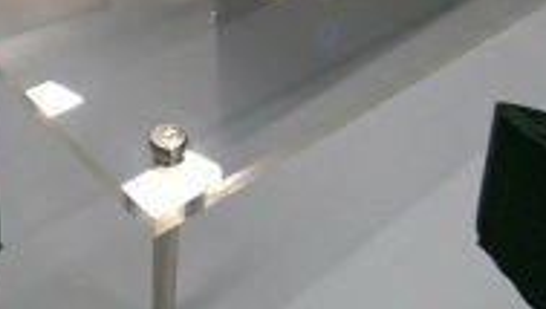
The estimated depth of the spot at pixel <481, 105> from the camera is 0.264 m.
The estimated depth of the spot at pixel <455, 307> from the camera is 0.202 m.
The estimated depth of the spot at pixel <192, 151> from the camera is 0.128 m.
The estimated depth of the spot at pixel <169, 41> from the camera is 0.157 m.
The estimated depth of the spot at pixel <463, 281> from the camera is 0.209 m.
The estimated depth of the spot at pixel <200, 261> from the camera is 0.188 m.
